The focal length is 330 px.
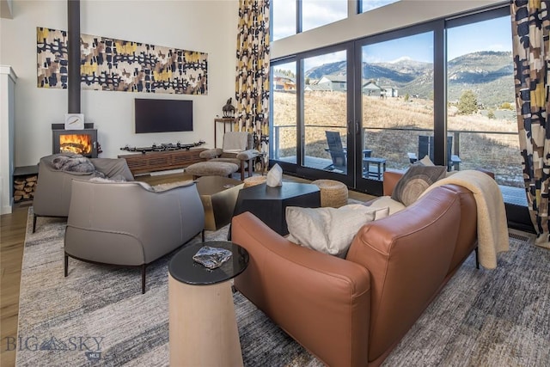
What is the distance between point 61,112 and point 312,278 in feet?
18.3

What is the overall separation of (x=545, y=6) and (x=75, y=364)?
4485 millimetres

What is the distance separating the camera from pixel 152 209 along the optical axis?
2260 millimetres

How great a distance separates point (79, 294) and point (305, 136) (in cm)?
469

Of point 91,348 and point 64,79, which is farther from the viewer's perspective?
point 64,79

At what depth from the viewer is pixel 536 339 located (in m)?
1.75

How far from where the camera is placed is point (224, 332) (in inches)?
53.6

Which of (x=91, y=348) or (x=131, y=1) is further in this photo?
(x=131, y=1)

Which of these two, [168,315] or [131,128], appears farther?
[131,128]

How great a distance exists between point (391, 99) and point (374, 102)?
10.6 inches

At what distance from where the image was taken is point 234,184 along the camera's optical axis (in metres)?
3.95

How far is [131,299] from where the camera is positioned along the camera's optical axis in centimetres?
217

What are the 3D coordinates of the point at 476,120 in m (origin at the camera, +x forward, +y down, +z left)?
(3.81, -0.73, -2.36)

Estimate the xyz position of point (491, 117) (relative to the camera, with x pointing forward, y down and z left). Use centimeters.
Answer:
(369, -75, -245)

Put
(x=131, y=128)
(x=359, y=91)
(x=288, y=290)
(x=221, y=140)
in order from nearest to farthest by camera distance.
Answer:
1. (x=288, y=290)
2. (x=359, y=91)
3. (x=131, y=128)
4. (x=221, y=140)

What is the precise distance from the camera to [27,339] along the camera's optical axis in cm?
177

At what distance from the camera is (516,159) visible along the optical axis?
3.56m

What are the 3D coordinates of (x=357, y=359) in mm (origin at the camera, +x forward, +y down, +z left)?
(1250, 676, -318)

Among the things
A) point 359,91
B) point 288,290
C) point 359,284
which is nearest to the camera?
point 359,284

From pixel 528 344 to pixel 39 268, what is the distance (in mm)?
3336

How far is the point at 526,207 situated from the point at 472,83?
1.51 metres

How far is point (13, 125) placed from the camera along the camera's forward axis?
450 centimetres

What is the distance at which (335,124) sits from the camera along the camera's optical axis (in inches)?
218
